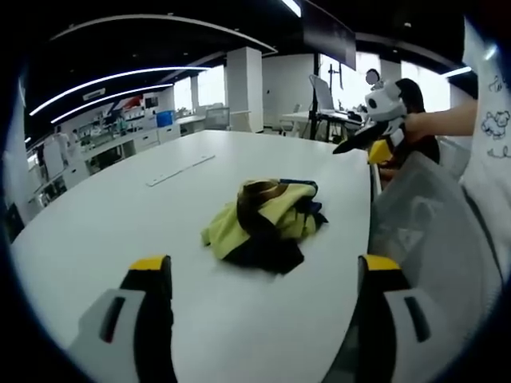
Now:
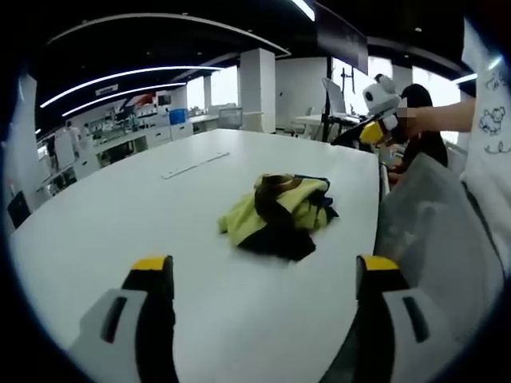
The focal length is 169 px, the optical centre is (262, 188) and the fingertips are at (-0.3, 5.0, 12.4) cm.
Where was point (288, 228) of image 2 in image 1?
[273, 239]
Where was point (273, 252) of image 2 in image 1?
[259, 266]
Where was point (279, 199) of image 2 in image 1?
[263, 208]
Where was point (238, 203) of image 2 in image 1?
[221, 213]
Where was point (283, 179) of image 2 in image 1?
[267, 186]
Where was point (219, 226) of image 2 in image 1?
[202, 238]
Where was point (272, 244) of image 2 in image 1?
[257, 257]
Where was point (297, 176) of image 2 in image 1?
[283, 181]
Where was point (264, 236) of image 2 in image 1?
[249, 249]
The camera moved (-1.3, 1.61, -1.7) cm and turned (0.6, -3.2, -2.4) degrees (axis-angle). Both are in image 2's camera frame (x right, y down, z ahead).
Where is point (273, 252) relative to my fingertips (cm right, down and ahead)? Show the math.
Same point in image 1: (259, 266)
Lens distortion: too large to triangulate
Estimated depth ≈ 24.4 cm
Right of the camera ≈ 1.6 cm
Down from the camera ≈ 9.9 cm
Offset = (right, down, depth) − fingertips = (1.6, 9.9, 24.4) − (-0.3, 5.0, 12.4) = (1.9, 4.9, 12.0) cm
Between the fingers? no
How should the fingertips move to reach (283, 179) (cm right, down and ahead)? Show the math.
Same point in image 1: (267, 186)
Lens distortion: small
With the camera's turn undone = (267, 186) rotated by (-0.6, 3.2, 2.4) degrees = (277, 188)
Shift in y = 188 − 179 = 9 px, too small to triangulate
Estimated depth ≈ 30.8 cm
Right of the camera = (x − centre x) × depth ÷ focal length = (283 − 262) × 30.8 ÷ 169 = 3.8 cm
Down from the camera = (y − centre y) × depth ÷ focal length = (179 − 188) × 30.8 ÷ 169 = -1.6 cm
Offset = (right, down, depth) − fingertips = (3.8, -1.6, 30.8) − (-0.3, 5.0, 12.4) = (4.1, -6.6, 18.4) cm
Between the fingers? no
